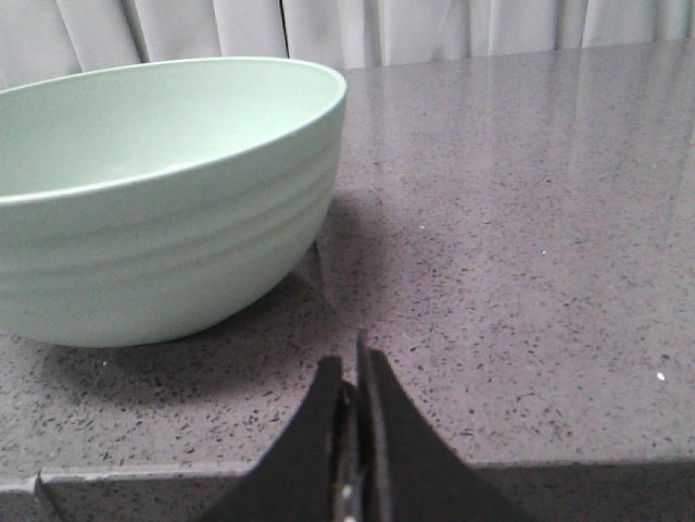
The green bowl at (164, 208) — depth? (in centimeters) approximately 15.9 cm
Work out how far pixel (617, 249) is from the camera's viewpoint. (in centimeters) approximately 27.7 cm
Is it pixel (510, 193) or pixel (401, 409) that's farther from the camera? pixel (510, 193)
